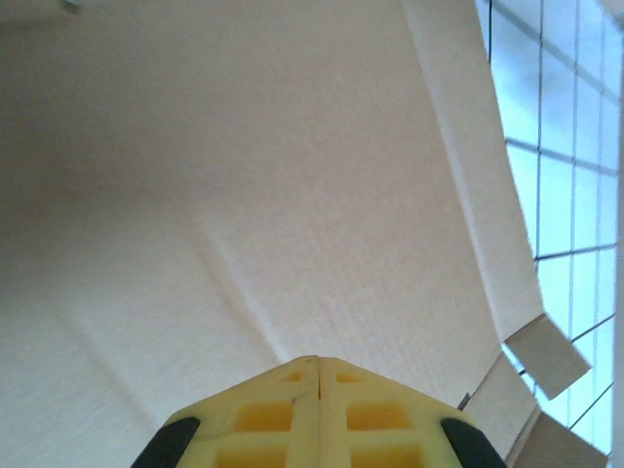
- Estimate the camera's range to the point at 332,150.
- around 18.8 cm
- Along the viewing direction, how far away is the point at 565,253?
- around 41.1 cm
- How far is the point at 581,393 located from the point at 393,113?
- around 45.3 cm
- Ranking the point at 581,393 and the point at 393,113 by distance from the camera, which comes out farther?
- the point at 581,393
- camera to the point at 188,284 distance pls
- around 14.3 cm
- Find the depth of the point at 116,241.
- around 12.7 cm
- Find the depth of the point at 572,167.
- around 41.8 cm
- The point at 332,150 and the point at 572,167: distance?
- around 36.1 cm
